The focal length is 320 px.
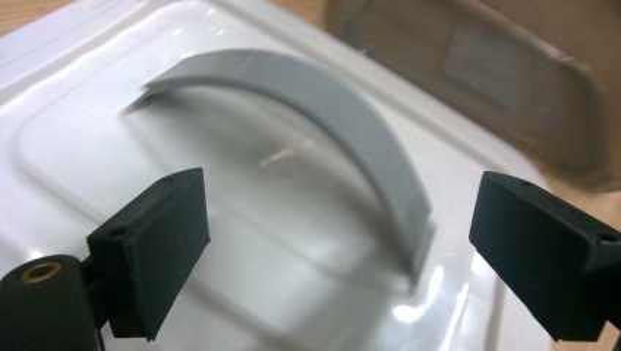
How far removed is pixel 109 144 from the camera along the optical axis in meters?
0.122

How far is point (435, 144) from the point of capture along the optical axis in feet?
0.545

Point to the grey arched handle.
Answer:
(330, 117)

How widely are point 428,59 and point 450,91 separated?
0.027 m

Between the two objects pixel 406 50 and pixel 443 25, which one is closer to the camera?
pixel 406 50

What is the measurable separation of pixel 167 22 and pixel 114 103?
0.186 feet

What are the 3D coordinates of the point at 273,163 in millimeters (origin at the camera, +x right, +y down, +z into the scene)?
(-15, -5, 137)

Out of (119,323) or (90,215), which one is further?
(90,215)

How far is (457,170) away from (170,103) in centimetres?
14.1

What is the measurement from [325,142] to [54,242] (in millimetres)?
109

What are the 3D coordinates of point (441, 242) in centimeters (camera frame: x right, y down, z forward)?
(5.8, 2.9, 13.8)

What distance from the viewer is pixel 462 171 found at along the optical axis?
0.161 m

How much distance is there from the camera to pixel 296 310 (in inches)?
4.35

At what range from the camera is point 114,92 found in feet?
0.438

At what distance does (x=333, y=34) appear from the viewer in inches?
7.48

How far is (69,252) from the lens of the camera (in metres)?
0.103

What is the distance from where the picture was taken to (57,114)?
0.402 feet

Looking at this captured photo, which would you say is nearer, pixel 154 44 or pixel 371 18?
pixel 154 44
